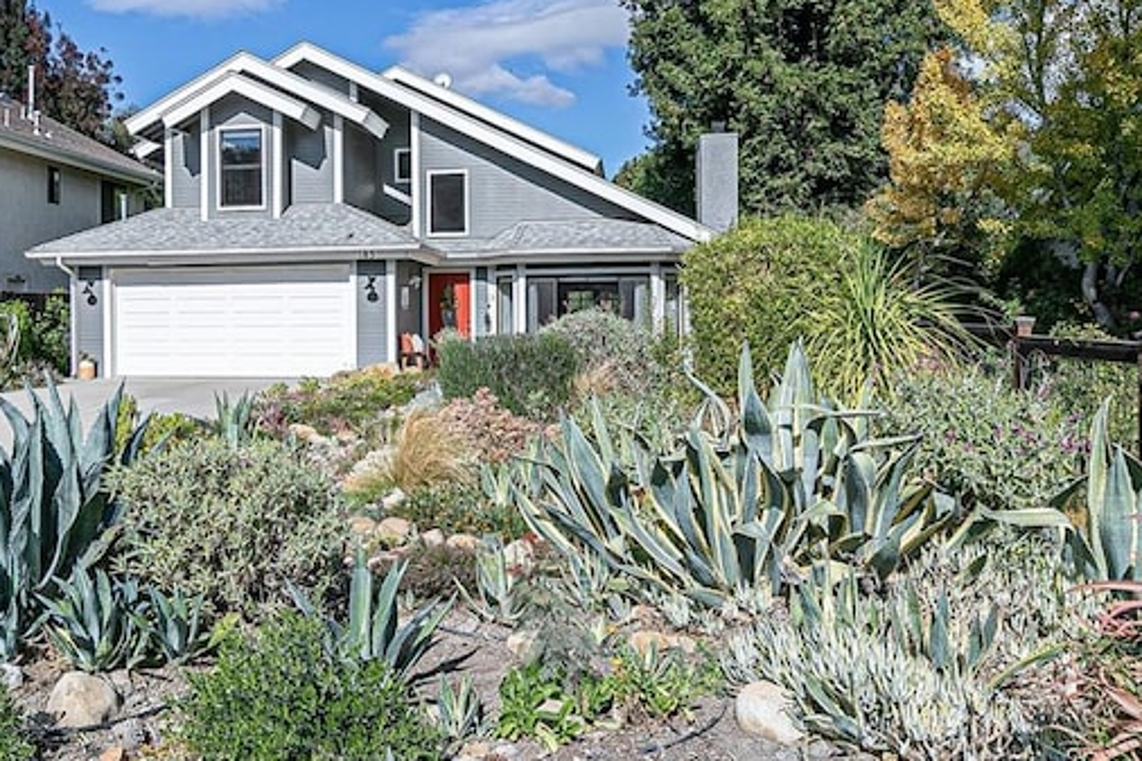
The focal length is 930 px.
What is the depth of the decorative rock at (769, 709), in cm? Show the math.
Edges: (733, 711), (795, 711)
Physical size: about 21.2 cm
Apparent size = 795 - 733 = 62 px
Distance = focal length * physical size / apparent size = 930 * 21.2 / 62 = 318.0 cm
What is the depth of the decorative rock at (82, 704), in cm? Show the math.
Edges: (46, 703), (120, 703)
Physical size: about 27.4 cm
Apparent size = 120 - 46 = 74 px
Distance = focal length * physical size / apparent size = 930 * 27.4 / 74 = 344.4 cm
